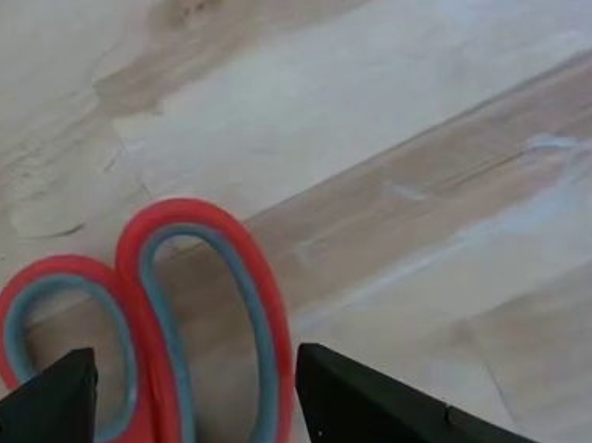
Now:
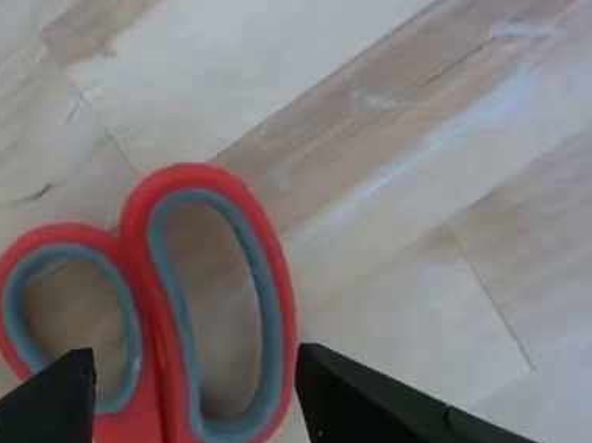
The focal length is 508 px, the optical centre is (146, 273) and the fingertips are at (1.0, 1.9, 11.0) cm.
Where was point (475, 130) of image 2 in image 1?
[507, 233]
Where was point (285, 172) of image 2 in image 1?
[310, 248]
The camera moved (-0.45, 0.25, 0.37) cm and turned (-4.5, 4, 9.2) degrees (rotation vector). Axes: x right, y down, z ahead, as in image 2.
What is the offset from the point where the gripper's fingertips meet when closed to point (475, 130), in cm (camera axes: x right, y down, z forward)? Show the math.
In image 1: (507, 233)
Lens distortion: small
With the camera's turn undone = (507, 233) rotated by (4.5, -4, -9.2) degrees = (447, 142)
Shift in x = 447 - 475 = -28 px
Pixels from centre = 447 - 146 = 301 px
Depth = (focal length * move right - pixels from centre * move ahead) / shift = (508 * (-0.45) - 301 * 0.37) / (-28) = (-228.6 - 111.37) / (-28) = -339.97 / (-28) = 12.1 cm
Right of the camera: about 8.0 cm
Down from the camera: about -3.5 cm
Offset = (right, down, depth) - fingertips = (8.0, -3.5, 12.1) - (1.0, 1.9, 11.0) = (7.0, -5.4, 1.1) cm
Between the fingers? no
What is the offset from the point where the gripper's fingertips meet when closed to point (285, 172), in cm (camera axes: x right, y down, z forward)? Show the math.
In image 1: (310, 248)
Lens distortion: small
With the camera's turn undone = (310, 248) rotated by (4.5, -4, -9.2) degrees = (264, 186)
Shift in x = 264 - 285 = -21 px
Pixels from centre = 264 - 146 = 118 px
Depth = (focal length * move right - pixels from centre * move ahead) / shift = (508 * (-0.45) - 118 * 0.37) / (-21) = (-228.6 - 43.66) / (-21) = -272.26 / (-21) = 13.0 cm
Right of the camera = (x - centre x) * depth / focal length = (285 - 146) * 13.0 / 508 = 3.6 cm
Down from the camera = (y - centre y) * depth / focal length = (172 - 273) * 13.0 / 508 = -2.6 cm
Offset = (right, down, depth) - fingertips = (3.6, -2.6, 13.0) - (1.0, 1.9, 11.0) = (2.6, -4.5, 2.0) cm
Between the fingers? no
